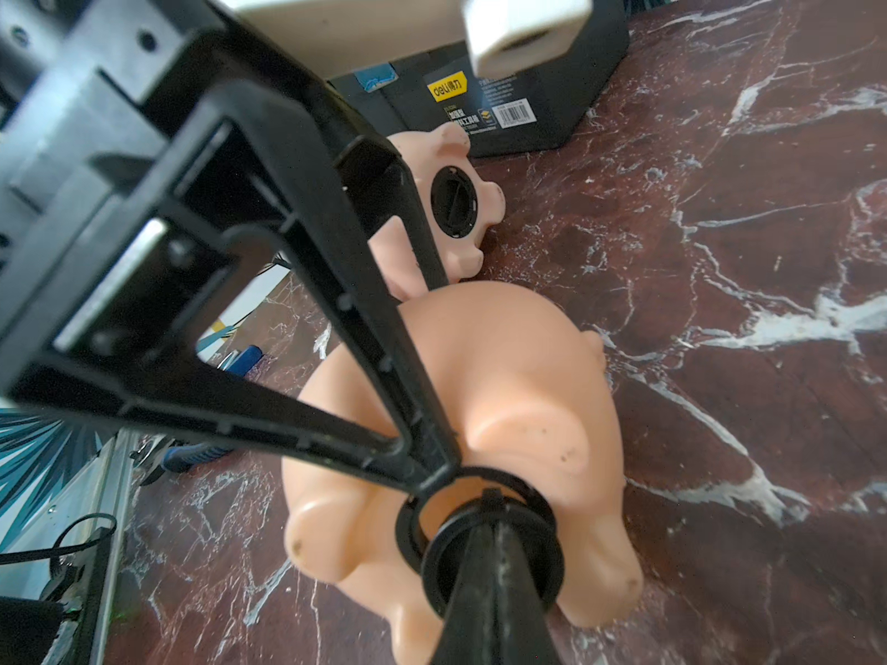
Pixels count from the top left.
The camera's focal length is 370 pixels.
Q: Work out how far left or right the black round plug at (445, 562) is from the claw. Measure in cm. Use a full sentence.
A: To be in line with the black round plug at (445, 562), the fingertips should slide 1.1 centimetres to the left.
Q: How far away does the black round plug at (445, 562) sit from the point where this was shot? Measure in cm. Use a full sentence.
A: The distance from the camera to the black round plug at (445, 562) comes out to 8.9 centimetres.
